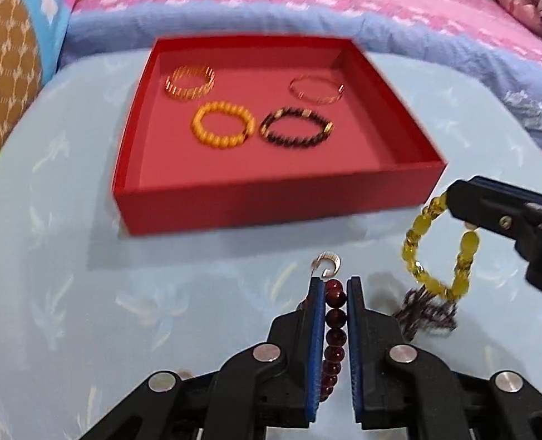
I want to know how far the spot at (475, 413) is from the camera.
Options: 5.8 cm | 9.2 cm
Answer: 5.8 cm
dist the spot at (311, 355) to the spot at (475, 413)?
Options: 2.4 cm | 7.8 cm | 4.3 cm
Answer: 4.3 cm
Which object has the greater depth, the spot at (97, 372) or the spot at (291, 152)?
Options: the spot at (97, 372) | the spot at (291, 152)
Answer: the spot at (291, 152)
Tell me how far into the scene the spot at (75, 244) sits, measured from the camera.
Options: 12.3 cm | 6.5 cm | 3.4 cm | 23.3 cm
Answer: 23.3 cm
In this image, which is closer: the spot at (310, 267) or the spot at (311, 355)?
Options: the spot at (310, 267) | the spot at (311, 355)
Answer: the spot at (311, 355)
